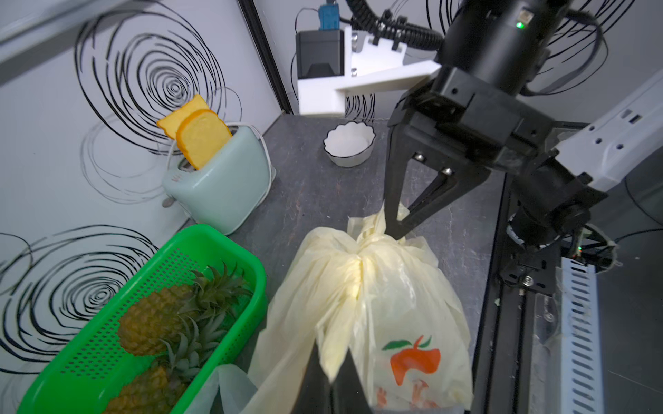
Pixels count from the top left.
| point [495, 152] camera depth | 5.1 inches. |
| point [152, 179] camera distance | 23.5 inches. |
| farther-by point [483, 222] vs point [500, 386] | 5.3 inches. |
| closer to camera (point [80, 112] vs point [339, 292]) | Point [339, 292]. |
| spatial distance point [88, 123] to point [152, 179] | 6.2 inches. |
| Euclidean point [80, 112]–point [495, 152] | 27.5 inches. |
